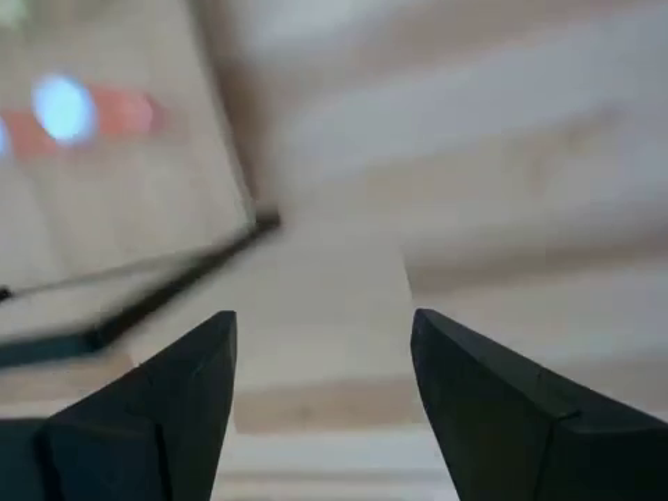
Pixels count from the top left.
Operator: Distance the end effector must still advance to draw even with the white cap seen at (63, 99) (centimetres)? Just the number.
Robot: 11.3
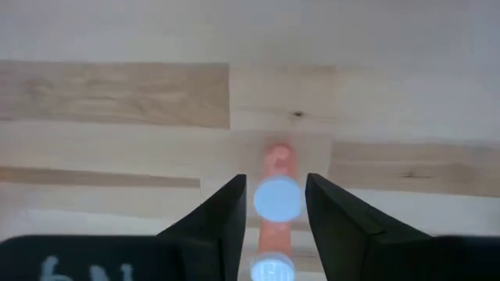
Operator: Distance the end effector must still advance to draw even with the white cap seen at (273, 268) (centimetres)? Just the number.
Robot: 1.6
